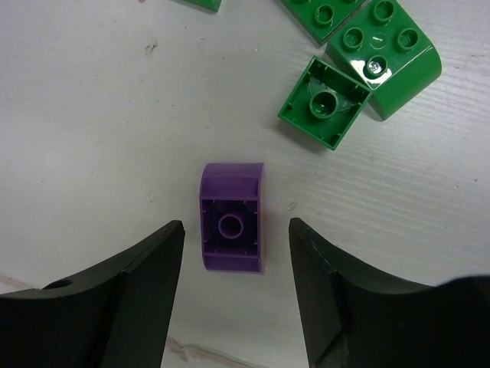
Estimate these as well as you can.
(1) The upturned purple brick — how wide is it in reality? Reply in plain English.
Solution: 0.03 meters
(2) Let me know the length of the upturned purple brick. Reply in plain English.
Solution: close to 0.06 meters
